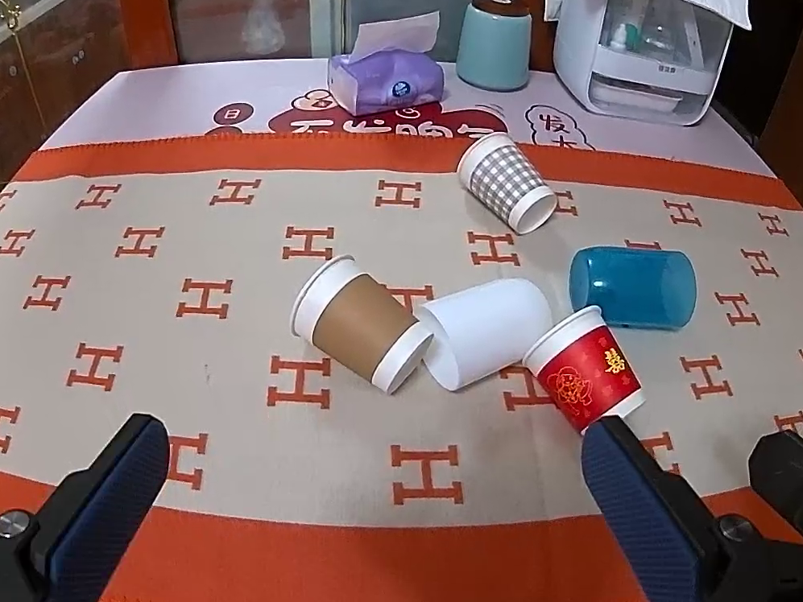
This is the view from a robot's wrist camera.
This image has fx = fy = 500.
How wide does the grey checked cup at <506, 182> measure? Answer in meters. Answer: Approx. 0.061 metres
Who's closer to the camera, the blue plastic cup at <632, 288> or the red paper cup at <586, 379>? Answer: The red paper cup
Say the depth of the grey checked cup at <506, 182>. Answer in meters. Answer: Approx. 0.446 metres
Between the teal canister and the brown paper cup at <361, 328>, which is further from where the shot was taken? Answer: The teal canister
Which of these two is further from the camera: the purple tissue pack, the white cup at <486, 331>? Answer: The purple tissue pack
